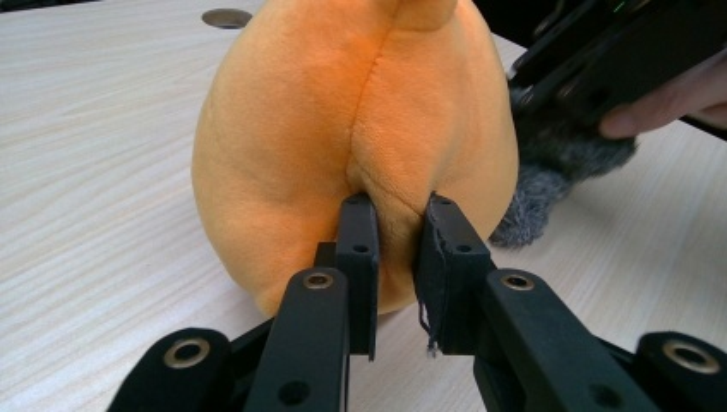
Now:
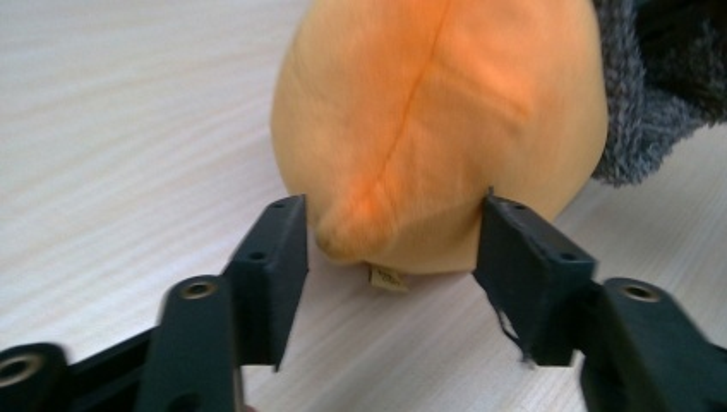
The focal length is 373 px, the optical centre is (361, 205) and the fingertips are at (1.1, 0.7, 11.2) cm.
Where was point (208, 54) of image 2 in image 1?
[140, 93]
